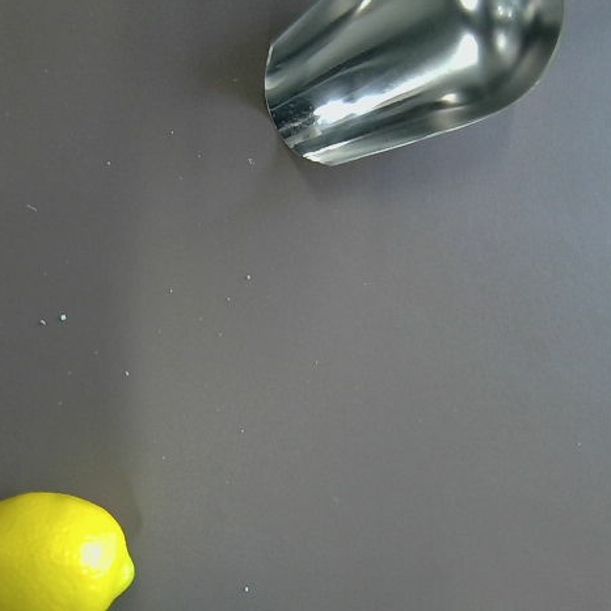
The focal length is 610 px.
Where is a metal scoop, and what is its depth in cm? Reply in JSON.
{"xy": [411, 66], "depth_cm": 31.1}
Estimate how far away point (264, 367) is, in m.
0.34
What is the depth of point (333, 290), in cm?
34.2
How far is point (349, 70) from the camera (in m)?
0.31
